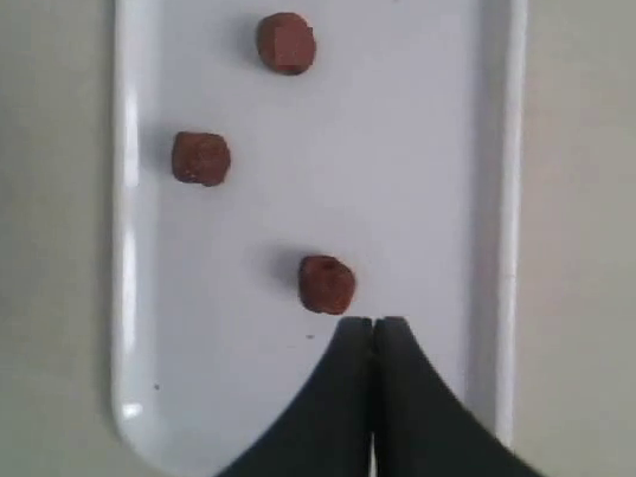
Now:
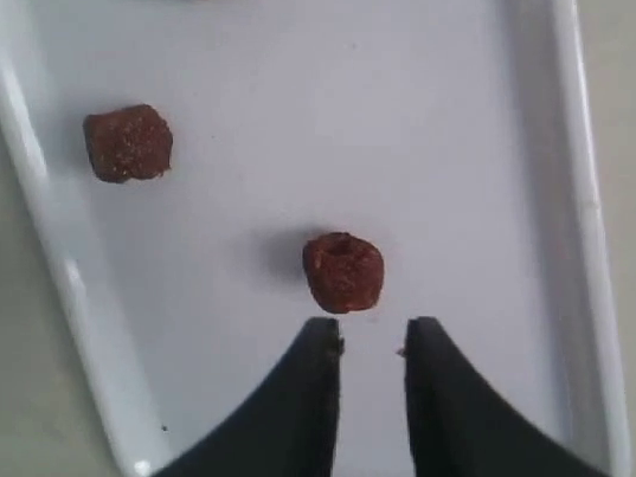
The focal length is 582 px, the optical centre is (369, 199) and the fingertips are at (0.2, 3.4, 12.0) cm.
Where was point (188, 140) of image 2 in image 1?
[240, 166]
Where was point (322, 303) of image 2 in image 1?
[305, 302]
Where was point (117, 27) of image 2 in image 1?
[216, 80]
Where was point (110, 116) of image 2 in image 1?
[194, 135]
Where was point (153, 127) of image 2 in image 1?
[220, 151]
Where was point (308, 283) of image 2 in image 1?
[298, 285]
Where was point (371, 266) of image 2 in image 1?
[346, 282]
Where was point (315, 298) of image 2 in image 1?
[300, 298]
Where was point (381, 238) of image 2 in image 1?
[356, 265]
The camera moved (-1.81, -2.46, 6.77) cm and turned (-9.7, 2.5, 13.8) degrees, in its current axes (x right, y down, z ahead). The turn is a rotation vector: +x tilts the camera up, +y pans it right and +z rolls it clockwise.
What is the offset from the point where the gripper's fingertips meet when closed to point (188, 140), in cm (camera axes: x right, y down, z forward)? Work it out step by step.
Same point in image 1: (240, 166)
Lens distortion: small
Corrected for the turn = (240, 166) rotated by (9.7, -2.5, -13.8) degrees = (194, 102)
Parallax in y = 102 - 140 = -38 px
Pixels from centre = 102 - 199 = -97 px
Depth = (focal length · move down - pixels from centre · move ahead) / parallax = (582 · (-2.46) - (-97) · 6.77) / (-38) = (-1431.72 - (-656.69)) / (-38) = -775.03 / (-38) = 20.4 cm
Right of the camera = (x - centre x) · depth / focal length = (188 - 369) · 20.4 / 582 = -6.3 cm
Down from the camera = (y - centre y) · depth / focal length = (140 - 199) · 20.4 / 582 = -2.1 cm
From the fingertips = (right, down, depth) - fingertips = (-6.3, -2.1, 20.4) - (0.2, 3.4, 12.0) = (-6.5, -5.5, 8.4) cm
Between the fingers? no
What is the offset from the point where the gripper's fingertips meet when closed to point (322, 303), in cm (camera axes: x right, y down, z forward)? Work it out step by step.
Same point in image 1: (305, 302)
Lens distortion: small
Corrected for the turn = (305, 302) rotated by (9.7, -2.5, -13.8) degrees = (295, 219)
Parallax in y = 219 - 303 = -84 px
Pixels from centre = 219 - 199 = 20 px
Depth = (focal length · move down - pixels from centre · move ahead) / parallax = (582 · (-2.46) - 20 · 6.77) / (-84) = (-1431.72 - 135.4) / (-84) = -1567.12 / (-84) = 18.7 cm
Right of the camera = (x - centre x) · depth / focal length = (322 - 369) · 18.7 / 582 = -1.5 cm
Down from the camera = (y - centre y) · depth / focal length = (303 - 199) · 18.7 / 582 = 3.3 cm
From the fingertips = (right, down, depth) - fingertips = (-1.5, 3.3, 18.7) - (0.2, 3.4, 12.0) = (-1.7, -0.1, 6.7) cm
Between the fingers? no
